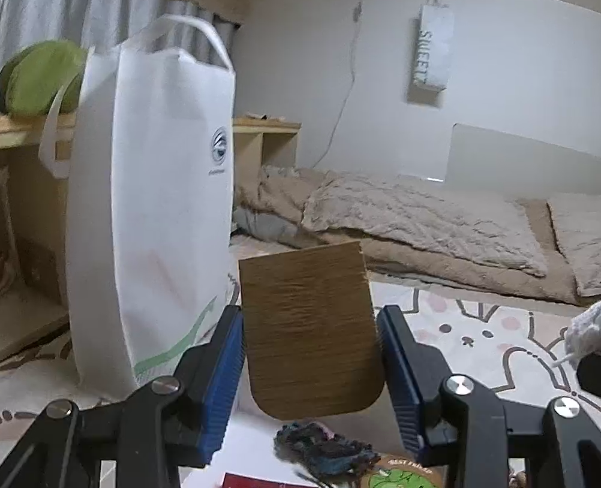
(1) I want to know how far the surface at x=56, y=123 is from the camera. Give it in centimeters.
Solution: 35.6 cm
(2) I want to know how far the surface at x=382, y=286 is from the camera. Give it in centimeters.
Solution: 77.8 cm
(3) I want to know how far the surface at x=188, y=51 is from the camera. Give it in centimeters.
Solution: 104.3 cm
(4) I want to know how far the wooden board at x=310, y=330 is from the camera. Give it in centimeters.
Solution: 11.1 cm
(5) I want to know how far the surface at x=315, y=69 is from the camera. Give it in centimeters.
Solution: 126.1 cm
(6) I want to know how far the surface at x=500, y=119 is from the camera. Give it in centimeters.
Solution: 111.1 cm
